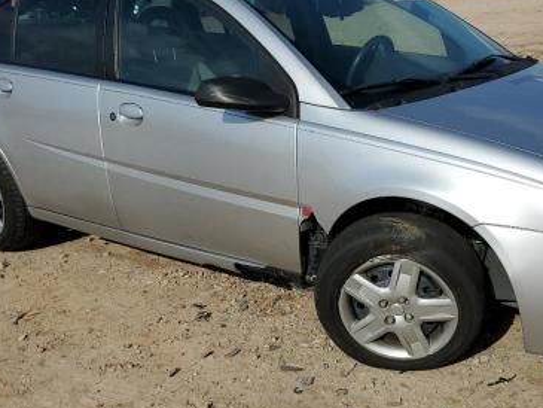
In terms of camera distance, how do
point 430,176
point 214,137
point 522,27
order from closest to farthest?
point 430,176 < point 214,137 < point 522,27

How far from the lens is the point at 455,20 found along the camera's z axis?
13.9 feet

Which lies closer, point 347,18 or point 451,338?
point 451,338

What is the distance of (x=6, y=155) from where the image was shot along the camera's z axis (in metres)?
4.47

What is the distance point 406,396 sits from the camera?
10.1 feet

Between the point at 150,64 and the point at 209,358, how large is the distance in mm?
1386

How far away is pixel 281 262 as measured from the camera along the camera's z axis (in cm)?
349

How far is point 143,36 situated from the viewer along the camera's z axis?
3.86 metres

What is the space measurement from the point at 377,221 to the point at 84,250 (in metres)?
2.34

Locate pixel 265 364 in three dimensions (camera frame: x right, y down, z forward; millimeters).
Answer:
(-22, 680, 3424)

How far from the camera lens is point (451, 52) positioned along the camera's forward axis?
3.83m

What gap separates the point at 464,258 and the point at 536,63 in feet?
5.18

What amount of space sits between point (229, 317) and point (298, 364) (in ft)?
1.81

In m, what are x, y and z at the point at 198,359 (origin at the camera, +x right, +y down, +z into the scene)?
(-0.31, 0.67, 3.51)

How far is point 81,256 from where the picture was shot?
15.6ft

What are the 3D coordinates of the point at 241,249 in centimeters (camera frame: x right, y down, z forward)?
(-13, 20, 360)

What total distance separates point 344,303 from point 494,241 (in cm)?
72

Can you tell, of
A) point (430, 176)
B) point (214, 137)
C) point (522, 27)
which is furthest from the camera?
point (522, 27)

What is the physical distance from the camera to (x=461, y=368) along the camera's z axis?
3216 millimetres

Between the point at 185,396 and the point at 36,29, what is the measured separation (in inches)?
88.8

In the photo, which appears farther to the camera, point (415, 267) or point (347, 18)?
point (347, 18)

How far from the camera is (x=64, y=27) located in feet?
13.9

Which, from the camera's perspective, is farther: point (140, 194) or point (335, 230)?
point (140, 194)
